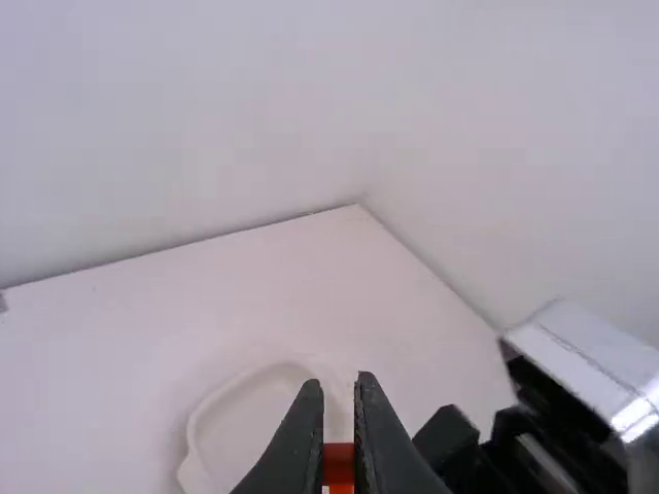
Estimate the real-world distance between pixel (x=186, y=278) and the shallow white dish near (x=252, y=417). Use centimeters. Roughly 23.4 centimeters.
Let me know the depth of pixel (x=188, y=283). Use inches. Roughly 23.6 inches.
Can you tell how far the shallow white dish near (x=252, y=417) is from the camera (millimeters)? Roughly 490 millimeters.
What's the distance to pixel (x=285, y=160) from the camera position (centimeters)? Roughly 71.6 centimeters.
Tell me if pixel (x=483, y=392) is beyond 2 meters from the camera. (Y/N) N.
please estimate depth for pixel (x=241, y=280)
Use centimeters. Roughly 65.6 centimeters.
